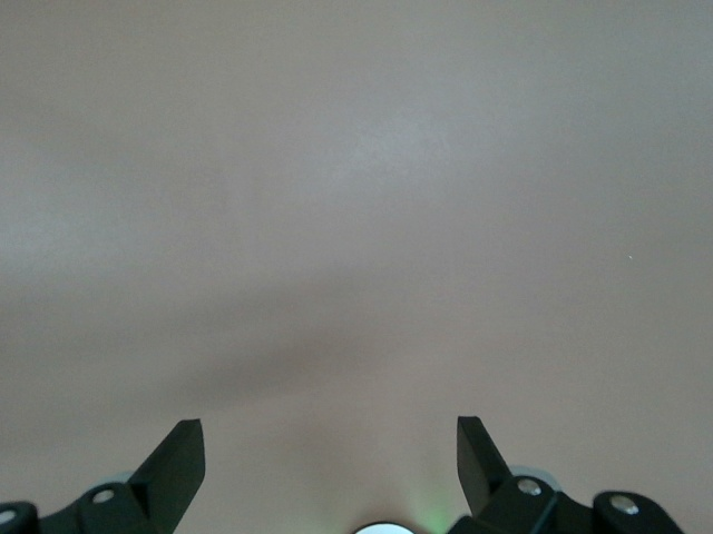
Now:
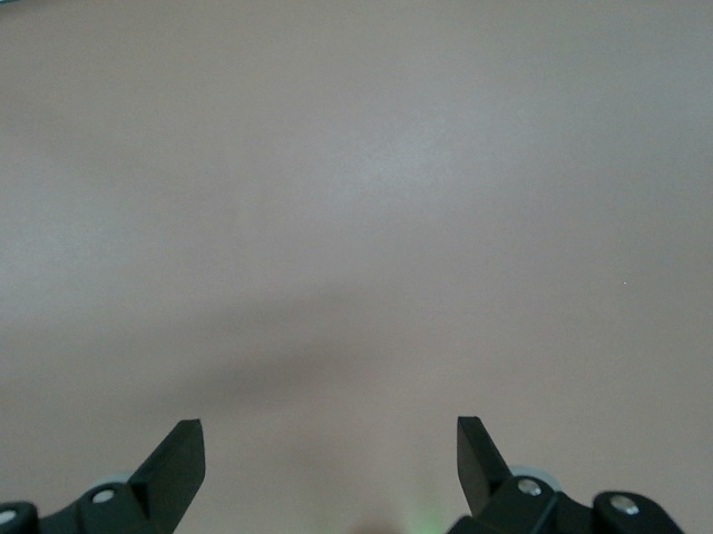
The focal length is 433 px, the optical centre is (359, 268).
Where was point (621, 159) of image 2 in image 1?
[626, 129]
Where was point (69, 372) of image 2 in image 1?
[63, 366]
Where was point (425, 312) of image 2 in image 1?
[426, 293]
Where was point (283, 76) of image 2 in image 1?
[271, 51]
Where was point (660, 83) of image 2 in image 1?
[667, 46]
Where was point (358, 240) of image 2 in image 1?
[355, 222]
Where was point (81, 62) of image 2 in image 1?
[58, 42]
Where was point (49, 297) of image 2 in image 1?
[38, 290]
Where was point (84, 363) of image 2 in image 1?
[78, 356]
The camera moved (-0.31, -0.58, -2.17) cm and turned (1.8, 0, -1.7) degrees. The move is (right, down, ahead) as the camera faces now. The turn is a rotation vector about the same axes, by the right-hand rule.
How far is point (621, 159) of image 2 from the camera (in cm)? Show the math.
In image 1: (626, 129)
Lens distortion: small
Without the rotation = (626, 129) rotated by (-1.8, 0, 1.7) degrees = (627, 152)
Disparity in y = 152 − 159 = -7 px, too small to triangulate
Depth ≈ 65.2 cm
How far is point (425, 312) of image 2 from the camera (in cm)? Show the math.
In image 1: (426, 293)
Lens distortion: small
Without the rotation = (426, 293) rotated by (-1.8, 0, 1.7) degrees = (425, 309)
Disparity in y = 309 − 312 = -3 px, too small to triangulate
Depth ≈ 67.7 cm
